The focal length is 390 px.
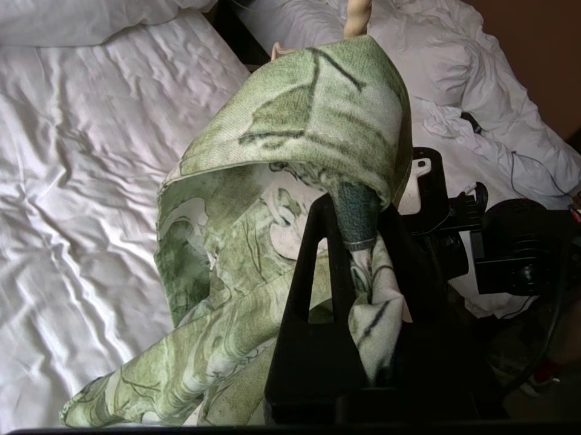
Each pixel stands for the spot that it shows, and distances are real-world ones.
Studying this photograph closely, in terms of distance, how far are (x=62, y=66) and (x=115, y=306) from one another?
0.516 m

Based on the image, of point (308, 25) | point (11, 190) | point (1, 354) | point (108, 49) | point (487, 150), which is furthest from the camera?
point (308, 25)

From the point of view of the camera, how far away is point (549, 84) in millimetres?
1581

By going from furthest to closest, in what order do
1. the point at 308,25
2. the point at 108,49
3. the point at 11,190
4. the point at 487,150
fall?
the point at 308,25
the point at 487,150
the point at 108,49
the point at 11,190

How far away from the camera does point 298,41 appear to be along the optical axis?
1.523 metres

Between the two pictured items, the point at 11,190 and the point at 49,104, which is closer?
the point at 11,190

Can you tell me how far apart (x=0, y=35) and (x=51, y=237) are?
432 millimetres

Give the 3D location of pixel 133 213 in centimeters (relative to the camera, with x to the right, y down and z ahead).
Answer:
(-24.1, -0.6, 62.3)

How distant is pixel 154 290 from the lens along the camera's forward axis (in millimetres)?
554

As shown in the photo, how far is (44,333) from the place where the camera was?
476 millimetres

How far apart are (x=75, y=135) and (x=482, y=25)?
147.2 cm

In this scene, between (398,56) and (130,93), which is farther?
(398,56)

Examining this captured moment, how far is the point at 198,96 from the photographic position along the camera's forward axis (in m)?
0.867

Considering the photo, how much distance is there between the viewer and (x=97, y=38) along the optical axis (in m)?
0.861

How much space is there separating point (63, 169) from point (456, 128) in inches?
43.34

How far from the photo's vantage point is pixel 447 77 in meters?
1.248

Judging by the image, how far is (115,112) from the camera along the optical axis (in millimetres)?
748

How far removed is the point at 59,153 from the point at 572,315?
4.644ft

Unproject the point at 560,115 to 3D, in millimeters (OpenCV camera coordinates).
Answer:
(1150, -439, 1609)

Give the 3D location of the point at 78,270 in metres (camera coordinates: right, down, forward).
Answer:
(-0.279, 0.071, 0.537)

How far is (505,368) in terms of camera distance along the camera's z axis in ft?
4.537

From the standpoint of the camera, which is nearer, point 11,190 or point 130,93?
point 11,190

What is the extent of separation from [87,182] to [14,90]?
8.87 inches
